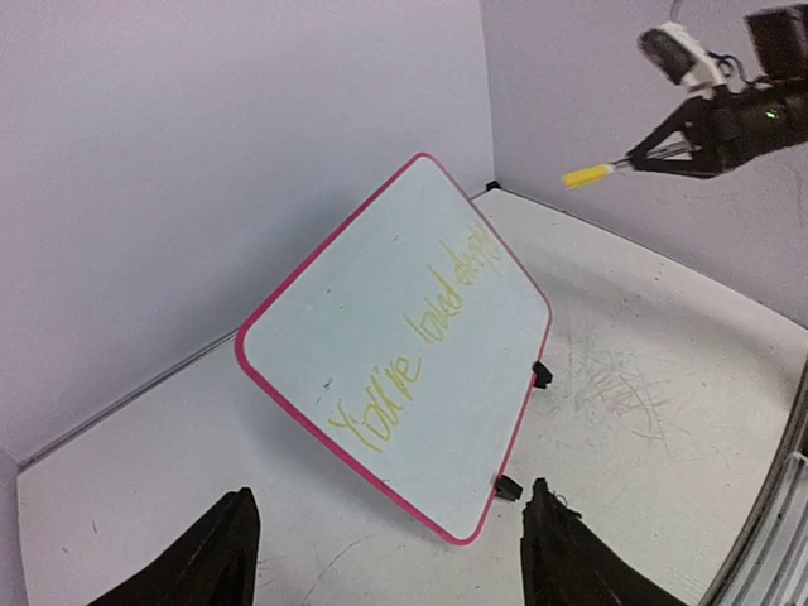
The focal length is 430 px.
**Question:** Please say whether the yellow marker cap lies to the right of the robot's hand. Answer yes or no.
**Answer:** yes

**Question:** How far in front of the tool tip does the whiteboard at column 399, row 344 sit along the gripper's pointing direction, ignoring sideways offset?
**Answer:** 0.254 metres

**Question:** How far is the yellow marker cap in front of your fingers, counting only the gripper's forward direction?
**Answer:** 0.318 metres

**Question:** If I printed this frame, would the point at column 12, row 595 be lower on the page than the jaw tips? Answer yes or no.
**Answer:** yes

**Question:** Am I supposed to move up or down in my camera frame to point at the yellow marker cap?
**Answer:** up

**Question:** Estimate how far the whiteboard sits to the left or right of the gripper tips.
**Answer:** right 0.004 metres

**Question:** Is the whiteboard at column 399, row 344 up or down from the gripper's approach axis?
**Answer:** down

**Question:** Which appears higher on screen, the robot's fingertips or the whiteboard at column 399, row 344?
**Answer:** the whiteboard at column 399, row 344

